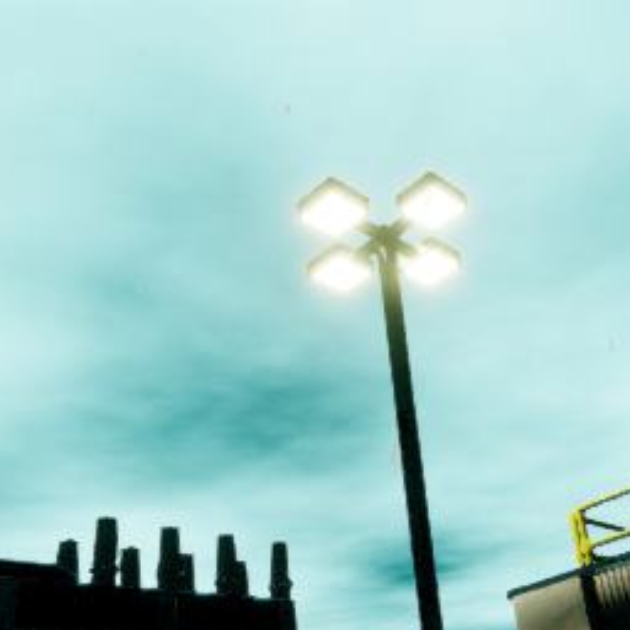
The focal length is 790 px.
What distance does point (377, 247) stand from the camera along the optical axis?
10899mm

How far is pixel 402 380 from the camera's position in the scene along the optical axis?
964 centimetres

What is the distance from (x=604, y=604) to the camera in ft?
24.5

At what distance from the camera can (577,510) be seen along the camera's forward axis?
8817 mm

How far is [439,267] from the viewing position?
11.4 metres
